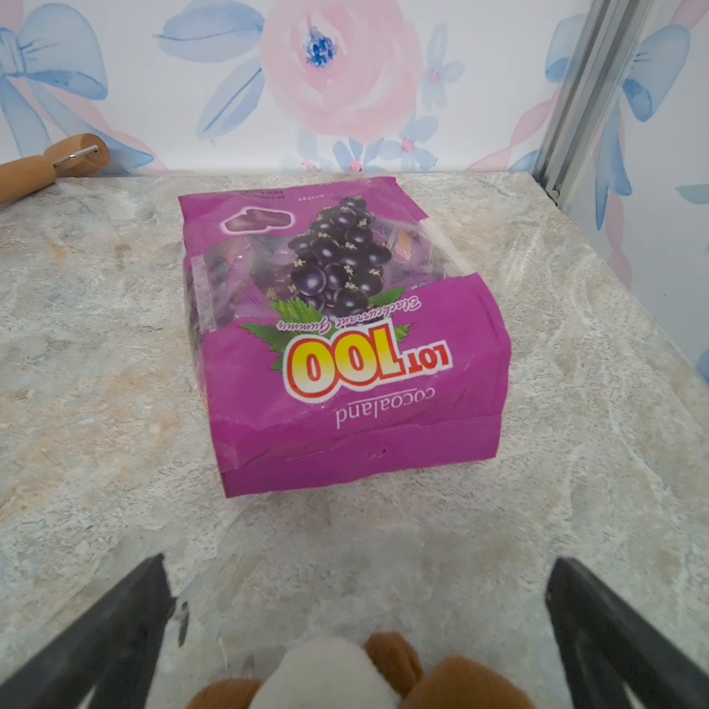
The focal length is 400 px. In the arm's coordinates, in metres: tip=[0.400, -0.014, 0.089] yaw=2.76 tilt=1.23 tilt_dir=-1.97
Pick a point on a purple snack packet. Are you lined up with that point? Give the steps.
Purple snack packet: at (351, 343)
Going straight down, the gripper lands at: (356, 650)
Error right in the picture ~ -0.008 m
Error up in the picture ~ 0.092 m
Picture right, in the arm's axes = (cos(yaw), sin(yaw)) = (cos(2.76), sin(2.76)) = (-0.928, 0.372)
Picture up, in the arm's axes = (-sin(yaw), cos(yaw)) = (-0.372, -0.928)
Move = error right * picture right + error up * picture up = -0.008 * (-0.928, 0.372) + 0.092 * (-0.372, -0.928) = (-0.027, -0.088) m
New position = tip + move = (0.400, -0.014) + (-0.027, -0.088) = (0.373, -0.102) m
Length of the move = sqrt((-0.027)**2 + (-0.088)**2) = 0.092 m
Lined up (within 0.02 m)? 0.092 >= 0.02, so no
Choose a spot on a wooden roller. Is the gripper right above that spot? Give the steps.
Wooden roller: at (75, 156)
Going straight down, the gripper lands at: (356, 650)
Error right in the picture ~ -0.250 m
Error up in the picture ~ 0.315 m
Picture right, in the arm's axes = (cos(yaw), sin(yaw)) = (cos(2.76), sin(2.76)) = (-0.928, 0.372)
Picture up, in the arm's axes = (-sin(yaw), cos(yaw)) = (-0.372, -0.928)
Move = error right * picture right + error up * picture up = -0.250 * (-0.928, 0.372) + 0.315 * (-0.372, -0.928) = (0.115, -0.385) m
New position = tip + move = (0.400, -0.014) + (0.115, -0.385) = (0.515, -0.399) m
Length of the move = sqrt(0.115**2 + (-0.385)**2) = 0.402 m
Lined up (within 0.02 m)? 0.402 >= 0.02, so no
